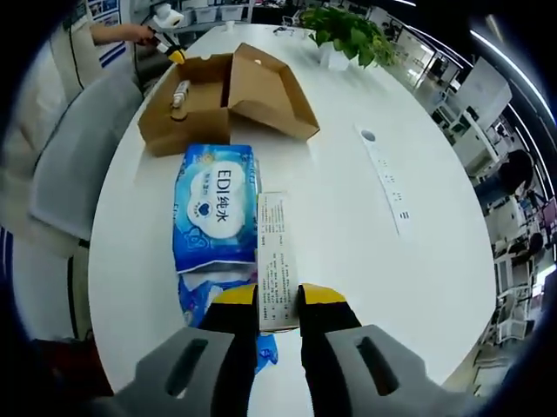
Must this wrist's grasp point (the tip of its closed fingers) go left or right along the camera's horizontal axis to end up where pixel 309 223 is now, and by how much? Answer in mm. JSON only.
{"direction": "right", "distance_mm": 33}

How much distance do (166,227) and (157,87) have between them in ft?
1.607

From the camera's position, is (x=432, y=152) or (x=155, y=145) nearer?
(x=155, y=145)

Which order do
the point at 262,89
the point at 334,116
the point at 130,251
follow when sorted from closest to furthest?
1. the point at 130,251
2. the point at 262,89
3. the point at 334,116

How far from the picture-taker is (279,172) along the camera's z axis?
0.983 ft

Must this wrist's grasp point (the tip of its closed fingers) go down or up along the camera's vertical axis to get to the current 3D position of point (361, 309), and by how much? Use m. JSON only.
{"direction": "down", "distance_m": 0.098}

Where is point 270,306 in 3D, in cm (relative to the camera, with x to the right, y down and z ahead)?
(-0.5, 5.7, 9.2)

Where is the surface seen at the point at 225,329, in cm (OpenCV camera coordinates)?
(-2.2, 5.2, 6.1)

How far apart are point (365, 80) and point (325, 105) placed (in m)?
0.413

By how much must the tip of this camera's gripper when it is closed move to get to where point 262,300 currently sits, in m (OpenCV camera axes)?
(-0.021, -0.001, -0.033)

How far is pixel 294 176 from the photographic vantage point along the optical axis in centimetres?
30.0

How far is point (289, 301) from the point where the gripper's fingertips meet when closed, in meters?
0.034

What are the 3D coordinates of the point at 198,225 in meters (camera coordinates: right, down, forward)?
(-0.097, 0.024, 0.206)

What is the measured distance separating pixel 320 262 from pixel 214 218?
0.154m

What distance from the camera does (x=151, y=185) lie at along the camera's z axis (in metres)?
0.256

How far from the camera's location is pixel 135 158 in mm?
273

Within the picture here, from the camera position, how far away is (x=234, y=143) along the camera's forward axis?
0.315 metres

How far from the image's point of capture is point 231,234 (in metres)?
0.207

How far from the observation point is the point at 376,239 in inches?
10.64

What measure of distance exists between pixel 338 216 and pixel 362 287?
0.118 m

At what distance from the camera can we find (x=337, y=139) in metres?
0.360

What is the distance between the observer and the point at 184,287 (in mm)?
174

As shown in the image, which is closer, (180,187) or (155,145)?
(180,187)

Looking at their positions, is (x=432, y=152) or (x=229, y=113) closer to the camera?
(x=229, y=113)

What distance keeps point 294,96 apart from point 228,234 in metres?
0.340

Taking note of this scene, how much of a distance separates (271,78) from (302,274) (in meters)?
0.455

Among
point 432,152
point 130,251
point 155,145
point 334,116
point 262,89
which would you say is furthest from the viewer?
point 432,152
